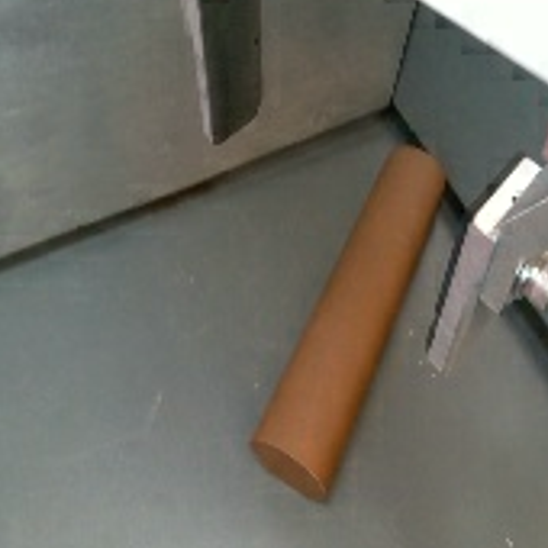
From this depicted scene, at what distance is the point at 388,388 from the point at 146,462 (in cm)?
10.9

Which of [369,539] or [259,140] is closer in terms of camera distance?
[369,539]

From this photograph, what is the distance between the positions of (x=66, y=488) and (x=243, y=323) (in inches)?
3.73

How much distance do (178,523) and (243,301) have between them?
0.088 meters

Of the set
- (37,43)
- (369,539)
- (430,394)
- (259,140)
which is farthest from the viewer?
(259,140)

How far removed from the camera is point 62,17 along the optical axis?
0.263m

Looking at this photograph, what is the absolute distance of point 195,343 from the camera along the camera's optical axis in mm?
243

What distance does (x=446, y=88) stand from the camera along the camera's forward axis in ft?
0.945

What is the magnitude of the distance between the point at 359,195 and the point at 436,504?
13.8cm

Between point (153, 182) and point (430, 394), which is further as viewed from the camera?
point (153, 182)

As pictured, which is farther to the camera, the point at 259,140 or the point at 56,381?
the point at 259,140

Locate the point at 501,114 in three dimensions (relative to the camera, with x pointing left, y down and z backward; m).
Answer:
(-0.119, -0.063, -0.262)

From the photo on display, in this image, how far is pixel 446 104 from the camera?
286 millimetres

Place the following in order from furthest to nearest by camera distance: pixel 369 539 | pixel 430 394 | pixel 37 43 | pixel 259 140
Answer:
pixel 259 140 > pixel 37 43 > pixel 430 394 > pixel 369 539

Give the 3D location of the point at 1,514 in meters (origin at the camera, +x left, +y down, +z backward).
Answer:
(0.111, 0.074, -0.206)

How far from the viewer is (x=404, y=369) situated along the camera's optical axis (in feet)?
0.757

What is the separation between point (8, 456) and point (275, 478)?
0.381 feet

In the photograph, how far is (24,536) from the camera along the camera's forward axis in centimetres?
20.1

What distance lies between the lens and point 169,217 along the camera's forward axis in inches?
11.21

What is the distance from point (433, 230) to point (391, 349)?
0.065m

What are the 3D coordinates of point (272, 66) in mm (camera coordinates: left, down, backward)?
(0, -88, -292)

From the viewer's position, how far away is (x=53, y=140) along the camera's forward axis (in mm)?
267

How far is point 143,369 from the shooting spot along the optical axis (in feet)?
0.778
